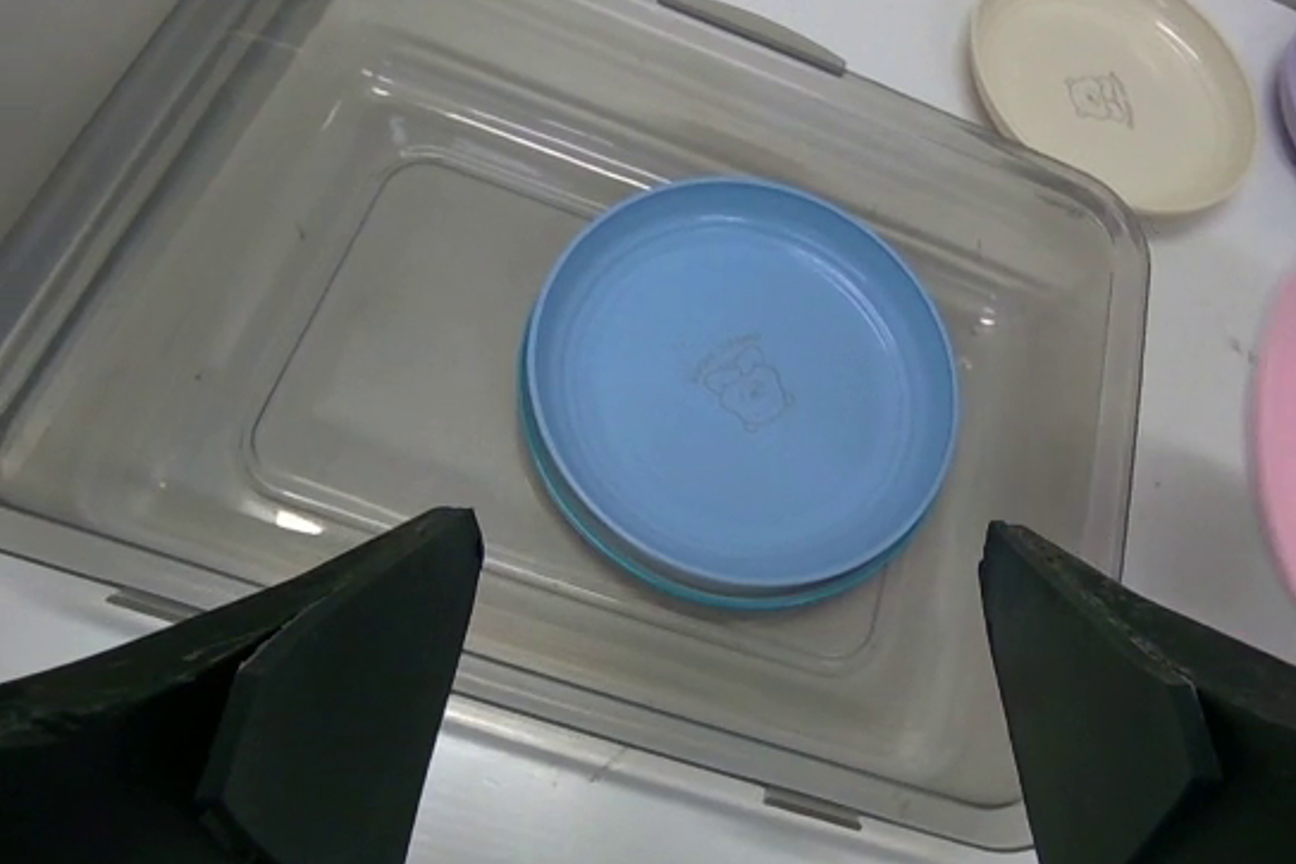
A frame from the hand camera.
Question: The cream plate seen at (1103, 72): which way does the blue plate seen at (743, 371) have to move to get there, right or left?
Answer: Right

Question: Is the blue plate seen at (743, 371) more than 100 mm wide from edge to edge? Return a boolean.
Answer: True

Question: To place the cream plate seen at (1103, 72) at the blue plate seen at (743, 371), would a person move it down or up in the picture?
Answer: Down

